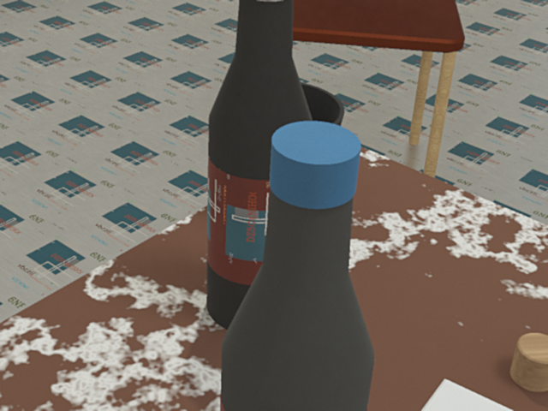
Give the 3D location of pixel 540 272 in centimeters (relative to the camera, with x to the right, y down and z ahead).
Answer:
(19.1, 4.8, 62.9)

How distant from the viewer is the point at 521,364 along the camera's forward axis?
1.715 feet

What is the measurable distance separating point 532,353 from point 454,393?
0.122 meters

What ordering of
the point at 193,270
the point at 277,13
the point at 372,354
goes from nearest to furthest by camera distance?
1. the point at 372,354
2. the point at 277,13
3. the point at 193,270

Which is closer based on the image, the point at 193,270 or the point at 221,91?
the point at 221,91

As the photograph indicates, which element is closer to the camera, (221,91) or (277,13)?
(277,13)

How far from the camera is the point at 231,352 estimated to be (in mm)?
333

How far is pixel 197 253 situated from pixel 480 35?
268.9 centimetres

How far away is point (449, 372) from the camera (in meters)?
0.537

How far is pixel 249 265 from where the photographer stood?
0.527 metres

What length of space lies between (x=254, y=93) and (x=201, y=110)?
2.069 meters

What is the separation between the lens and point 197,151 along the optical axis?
2320 mm

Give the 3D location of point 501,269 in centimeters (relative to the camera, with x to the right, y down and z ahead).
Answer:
(16.3, 4.6, 63.0)

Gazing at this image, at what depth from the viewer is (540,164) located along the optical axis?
235.6 cm

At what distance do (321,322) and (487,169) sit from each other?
2086mm

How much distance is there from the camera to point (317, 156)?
11.27 inches

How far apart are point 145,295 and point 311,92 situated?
8.16 inches

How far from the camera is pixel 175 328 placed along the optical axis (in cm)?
55.9

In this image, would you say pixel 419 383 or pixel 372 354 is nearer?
pixel 372 354

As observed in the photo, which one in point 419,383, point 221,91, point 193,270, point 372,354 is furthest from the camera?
point 193,270

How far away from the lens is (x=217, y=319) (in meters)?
0.562

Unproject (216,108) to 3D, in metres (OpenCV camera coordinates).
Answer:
(-0.033, -0.055, 0.495)

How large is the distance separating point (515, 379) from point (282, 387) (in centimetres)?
25.9
